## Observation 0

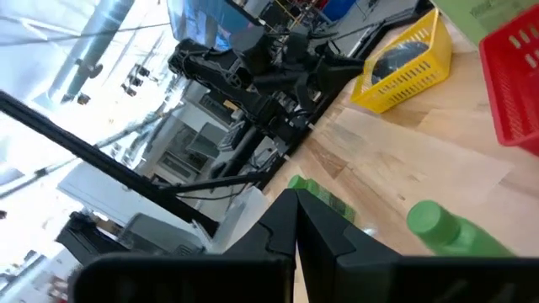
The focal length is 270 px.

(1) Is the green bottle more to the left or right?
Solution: right
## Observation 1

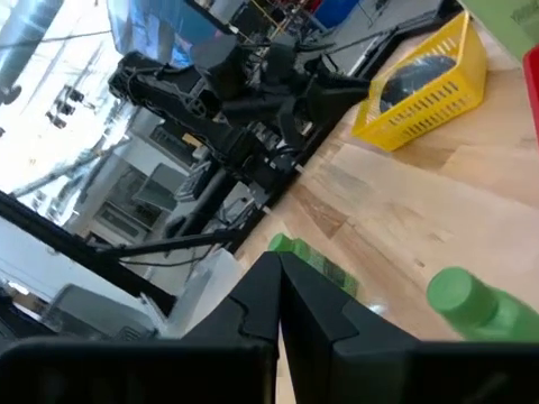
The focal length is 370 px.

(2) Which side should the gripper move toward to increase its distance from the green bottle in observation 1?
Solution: left
